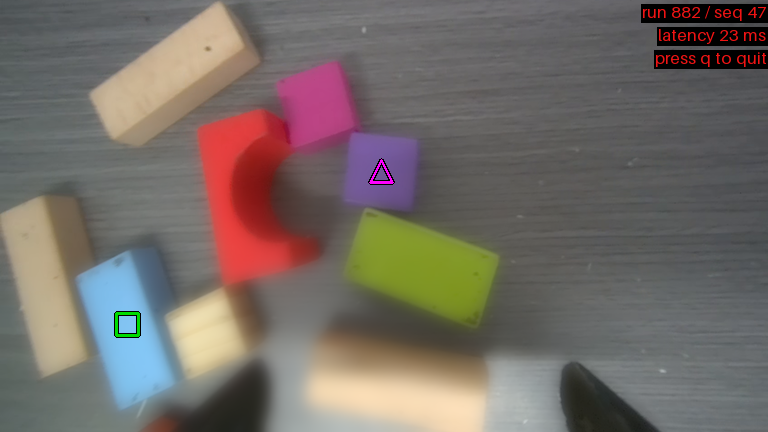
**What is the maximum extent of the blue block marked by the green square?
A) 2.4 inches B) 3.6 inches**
A

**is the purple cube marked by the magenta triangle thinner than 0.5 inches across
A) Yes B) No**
B

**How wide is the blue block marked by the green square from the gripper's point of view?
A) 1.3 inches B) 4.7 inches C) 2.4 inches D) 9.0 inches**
A

